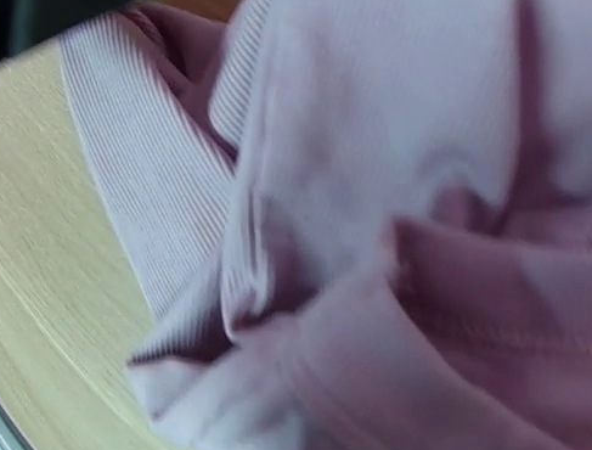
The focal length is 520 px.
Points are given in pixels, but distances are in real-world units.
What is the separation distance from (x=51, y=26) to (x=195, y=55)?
6.9 cm

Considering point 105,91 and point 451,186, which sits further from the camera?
point 105,91

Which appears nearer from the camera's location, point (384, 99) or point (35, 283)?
point (384, 99)

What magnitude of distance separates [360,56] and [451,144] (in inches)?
1.04

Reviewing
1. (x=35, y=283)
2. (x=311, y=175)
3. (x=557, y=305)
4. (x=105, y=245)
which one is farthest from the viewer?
(x=35, y=283)

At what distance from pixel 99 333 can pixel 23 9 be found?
6.26 inches

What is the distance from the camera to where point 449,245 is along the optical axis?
0.099 metres

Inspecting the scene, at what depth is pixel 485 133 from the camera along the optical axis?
0.321ft

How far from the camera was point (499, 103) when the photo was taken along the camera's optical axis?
9.4 centimetres

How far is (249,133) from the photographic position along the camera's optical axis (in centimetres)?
11.6

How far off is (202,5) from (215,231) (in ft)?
0.302

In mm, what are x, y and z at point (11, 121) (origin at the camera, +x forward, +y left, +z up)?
(237, 157, 55)

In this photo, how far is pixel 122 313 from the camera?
20.5 centimetres

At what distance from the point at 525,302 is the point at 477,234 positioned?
0.067 feet

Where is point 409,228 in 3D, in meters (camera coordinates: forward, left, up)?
(0.101, -0.022, -0.001)

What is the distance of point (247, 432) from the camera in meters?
0.108

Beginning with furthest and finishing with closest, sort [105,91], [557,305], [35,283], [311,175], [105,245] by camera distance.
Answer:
[35,283] → [105,245] → [105,91] → [311,175] → [557,305]

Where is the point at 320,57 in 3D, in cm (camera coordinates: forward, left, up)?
(10.5, -0.4, 3.5)

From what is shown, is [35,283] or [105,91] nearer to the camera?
[105,91]

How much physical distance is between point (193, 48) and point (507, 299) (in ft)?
0.406

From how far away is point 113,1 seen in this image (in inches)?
4.01

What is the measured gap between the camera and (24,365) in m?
0.255

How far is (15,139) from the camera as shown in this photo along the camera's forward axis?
0.236 metres
